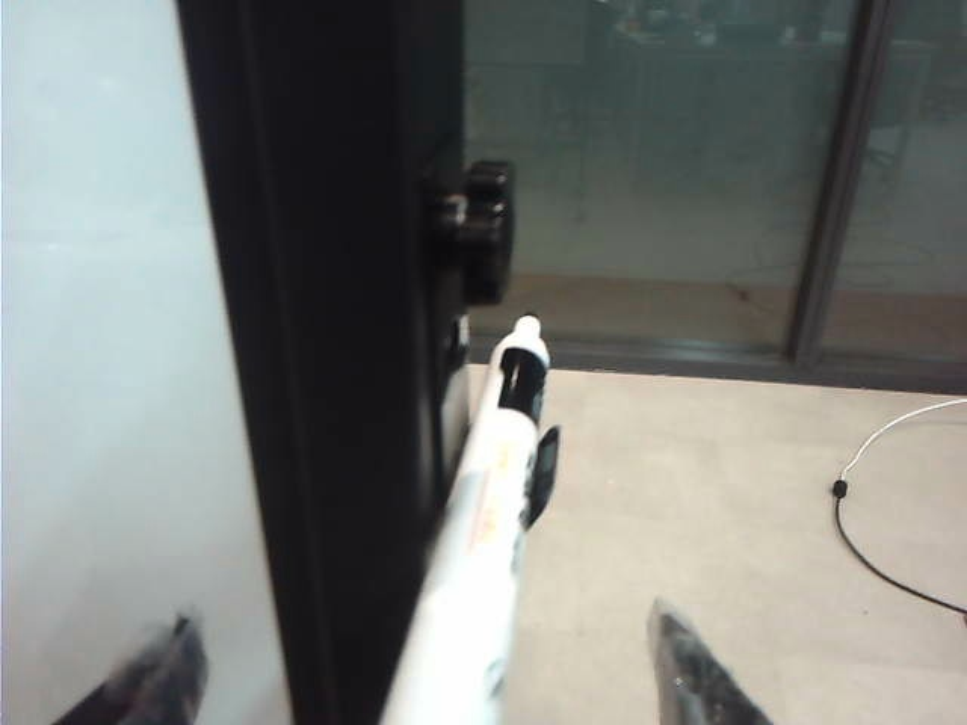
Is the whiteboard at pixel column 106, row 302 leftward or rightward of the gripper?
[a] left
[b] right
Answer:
[a]
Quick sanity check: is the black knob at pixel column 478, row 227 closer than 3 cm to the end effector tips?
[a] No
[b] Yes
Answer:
[a]
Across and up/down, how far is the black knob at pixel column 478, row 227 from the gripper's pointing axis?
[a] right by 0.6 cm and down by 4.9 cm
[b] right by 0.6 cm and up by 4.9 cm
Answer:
[b]
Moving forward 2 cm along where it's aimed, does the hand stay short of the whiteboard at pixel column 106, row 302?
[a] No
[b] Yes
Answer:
[b]
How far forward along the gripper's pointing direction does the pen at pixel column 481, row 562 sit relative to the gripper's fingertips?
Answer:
0.8 cm
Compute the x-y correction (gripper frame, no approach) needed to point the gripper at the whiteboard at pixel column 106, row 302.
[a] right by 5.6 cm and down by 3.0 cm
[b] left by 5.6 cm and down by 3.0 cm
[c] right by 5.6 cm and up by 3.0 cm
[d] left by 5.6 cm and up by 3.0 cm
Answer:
[d]
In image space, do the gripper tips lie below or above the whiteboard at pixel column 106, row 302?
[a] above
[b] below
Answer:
[b]
